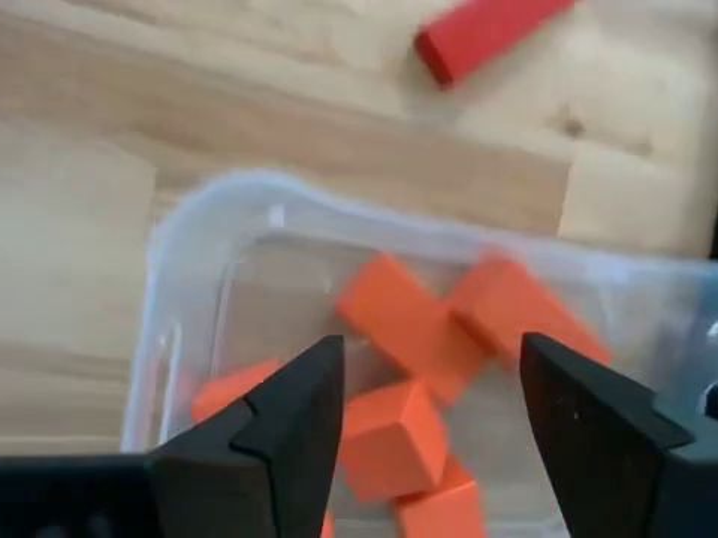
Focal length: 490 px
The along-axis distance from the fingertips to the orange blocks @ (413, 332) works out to 3 in.
